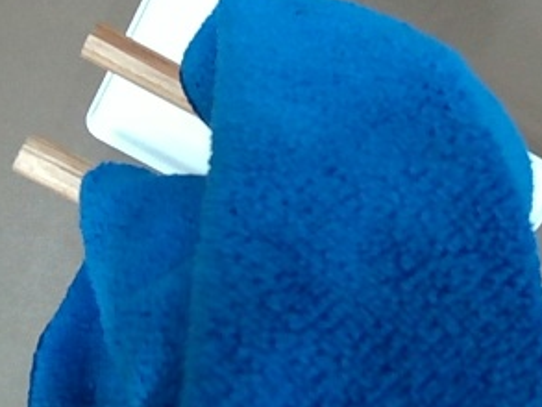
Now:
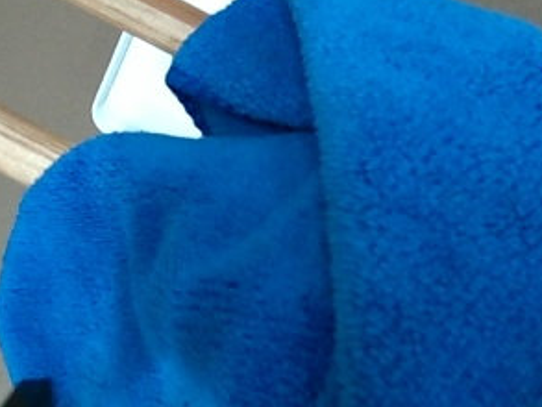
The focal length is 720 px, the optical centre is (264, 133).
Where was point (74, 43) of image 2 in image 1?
[70, 63]
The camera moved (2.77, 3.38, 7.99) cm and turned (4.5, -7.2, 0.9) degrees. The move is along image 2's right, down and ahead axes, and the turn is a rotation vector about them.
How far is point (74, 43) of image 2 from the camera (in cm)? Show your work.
Same point in image 1: (70, 63)
Lens distortion: small
Corrected for the turn = (70, 63) rotated by (-4.5, 7.2, -0.9) degrees = (164, 123)
Disparity in x = 164 - 74 = 90 px
Pixels from centre = 164 - 264 = -100 px
Depth = (focal length * move right - pixels from centre * move ahead) / disparity = (720 * 2.77 - (-100) * 7.99) / 90 = (1994.4 - (-799)) / 90 = 2793.4 / 90 = 31.0 cm
